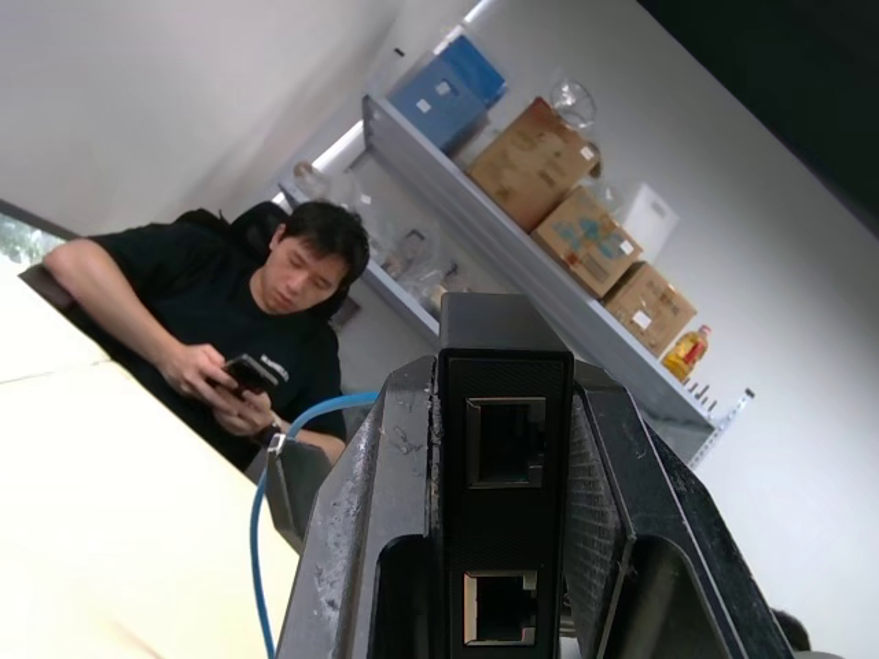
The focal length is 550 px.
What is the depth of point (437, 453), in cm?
6.8
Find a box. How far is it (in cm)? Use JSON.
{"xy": [646, 302], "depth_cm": 161.4}
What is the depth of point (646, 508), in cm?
6.1
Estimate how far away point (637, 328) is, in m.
1.61
